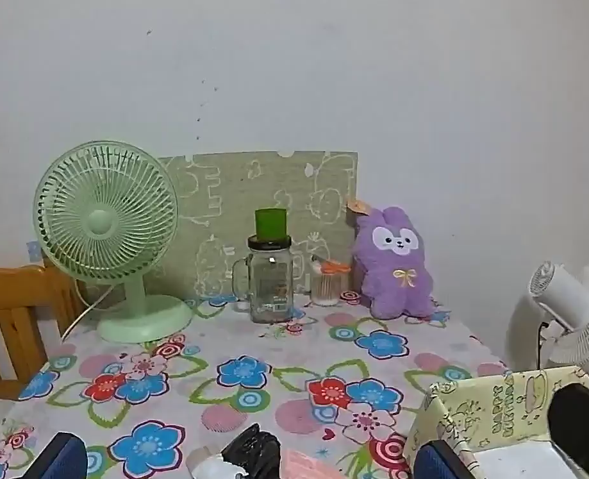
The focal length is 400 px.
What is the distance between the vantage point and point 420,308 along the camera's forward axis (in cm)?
67.6

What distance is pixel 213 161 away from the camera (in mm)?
731

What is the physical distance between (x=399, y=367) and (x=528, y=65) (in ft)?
2.566

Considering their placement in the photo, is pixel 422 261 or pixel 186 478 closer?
pixel 186 478

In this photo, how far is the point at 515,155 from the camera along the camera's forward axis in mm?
806

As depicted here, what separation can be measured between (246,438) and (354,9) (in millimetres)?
769

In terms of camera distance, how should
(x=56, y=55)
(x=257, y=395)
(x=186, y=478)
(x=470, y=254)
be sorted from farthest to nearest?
(x=470, y=254) → (x=56, y=55) → (x=257, y=395) → (x=186, y=478)

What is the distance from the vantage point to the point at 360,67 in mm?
727

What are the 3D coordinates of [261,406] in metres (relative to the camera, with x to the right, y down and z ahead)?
(-0.036, 0.195, 0.431)

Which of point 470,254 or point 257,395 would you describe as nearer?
point 257,395

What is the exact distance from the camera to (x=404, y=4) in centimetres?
70.4

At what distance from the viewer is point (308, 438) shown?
1.232 feet

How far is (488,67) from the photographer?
75.4cm

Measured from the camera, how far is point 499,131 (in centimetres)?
78.9

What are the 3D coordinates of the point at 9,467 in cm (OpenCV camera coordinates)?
(-30.5, 23.1, 28.7)

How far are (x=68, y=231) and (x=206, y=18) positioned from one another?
0.476 metres

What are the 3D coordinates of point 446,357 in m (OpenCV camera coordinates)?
(0.232, 0.165, 0.543)

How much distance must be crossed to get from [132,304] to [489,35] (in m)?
0.944

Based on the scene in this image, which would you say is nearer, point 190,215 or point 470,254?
point 190,215

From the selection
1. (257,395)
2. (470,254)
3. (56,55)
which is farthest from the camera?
(470,254)

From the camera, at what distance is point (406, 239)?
0.719 meters

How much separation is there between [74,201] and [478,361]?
2.052 ft

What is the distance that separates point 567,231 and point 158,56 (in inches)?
40.49
